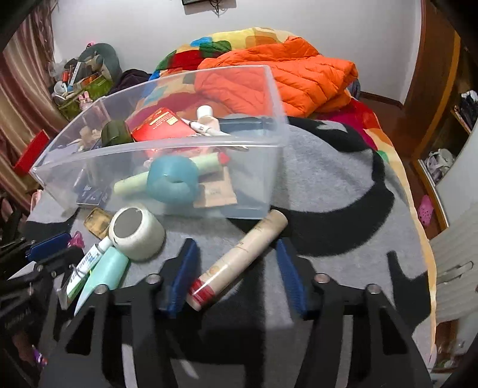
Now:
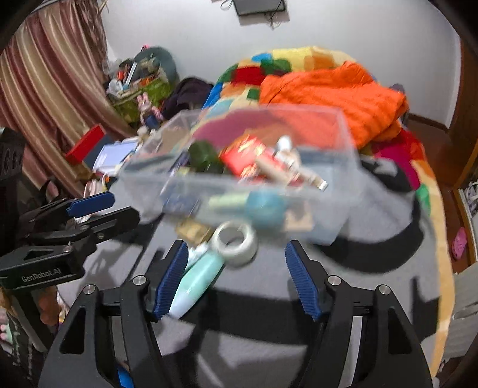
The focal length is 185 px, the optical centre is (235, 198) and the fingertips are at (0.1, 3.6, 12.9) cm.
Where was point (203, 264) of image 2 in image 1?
[106, 262]
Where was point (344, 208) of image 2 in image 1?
[268, 158]
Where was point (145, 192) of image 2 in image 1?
[61, 186]
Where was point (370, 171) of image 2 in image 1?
[313, 129]
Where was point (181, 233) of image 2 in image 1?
[89, 228]
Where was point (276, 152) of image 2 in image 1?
[192, 121]
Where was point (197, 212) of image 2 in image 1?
[107, 201]
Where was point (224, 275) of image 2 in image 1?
[131, 273]
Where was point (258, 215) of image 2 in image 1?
[164, 188]
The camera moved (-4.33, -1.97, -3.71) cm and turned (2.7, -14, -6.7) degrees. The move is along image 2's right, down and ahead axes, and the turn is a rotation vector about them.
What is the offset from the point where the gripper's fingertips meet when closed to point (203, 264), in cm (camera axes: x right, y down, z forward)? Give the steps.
Match in image 1: (106, 262)
Lens distortion: too large to triangulate
Depth ≈ 16.1 cm
Right of the camera ≈ -2.9 cm
Down from the camera ≈ 6.1 cm
Offset = (right, down, depth) - fingertips = (-2.9, 6.1, 16.1) - (0.1, 3.6, 12.9) = (-3.0, 2.5, 3.2) cm
Between the fingers? no
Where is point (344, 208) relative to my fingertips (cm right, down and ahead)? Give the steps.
Match in image 1: (268, 158)
Lens distortion: significant, but it mostly cancels in the depth
Without the rotation = (268, 158) rotated by (-2.7, 14, 6.7) degrees = (322, 171)
Parallax in y = 171 - 208 = -37 px
Pixels from centre = 171 - 198 = -27 px
Depth = (focal length * move down - pixels from centre * move ahead) / parallax = (185 * (-1.97) - (-27) * (-3.71)) / (-37) = (-364.45 - 100.17) / (-37) = -464.62 / (-37) = 12.6 cm
Right of the camera ≈ 8.5 cm
Down from the camera ≈ 0.8 cm
Offset = (right, down, depth) - fingertips = (8.5, 0.8, 12.6) - (0.1, 3.6, 12.9) = (8.4, -2.8, -0.3) cm
Between the fingers? no
